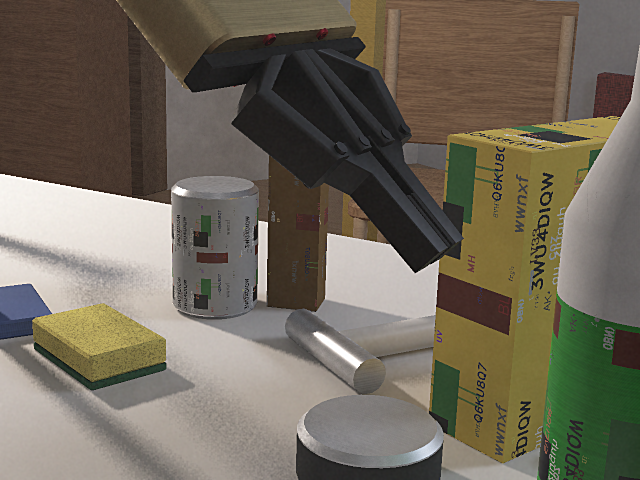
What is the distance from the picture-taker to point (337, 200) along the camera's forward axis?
3.852 metres

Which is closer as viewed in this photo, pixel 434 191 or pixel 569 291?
pixel 569 291

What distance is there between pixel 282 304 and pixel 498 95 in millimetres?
1410

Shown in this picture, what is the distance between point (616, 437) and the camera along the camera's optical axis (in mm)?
398

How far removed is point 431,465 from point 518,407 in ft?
0.259

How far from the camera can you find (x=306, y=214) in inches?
31.50

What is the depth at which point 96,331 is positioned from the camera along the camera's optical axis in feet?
2.278

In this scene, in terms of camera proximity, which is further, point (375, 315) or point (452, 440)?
point (375, 315)

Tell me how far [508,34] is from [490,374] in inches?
64.03

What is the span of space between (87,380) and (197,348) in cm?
10.3

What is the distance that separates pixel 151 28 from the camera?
1.028ft

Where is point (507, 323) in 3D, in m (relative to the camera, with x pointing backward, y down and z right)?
(-0.554, 0.049, 0.110)

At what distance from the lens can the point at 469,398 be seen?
58.8 centimetres

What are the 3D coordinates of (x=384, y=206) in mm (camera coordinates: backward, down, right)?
(-321, -11, 22)

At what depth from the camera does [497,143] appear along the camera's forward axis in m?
0.544

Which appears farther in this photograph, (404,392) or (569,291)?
(404,392)

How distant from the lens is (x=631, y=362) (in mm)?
388
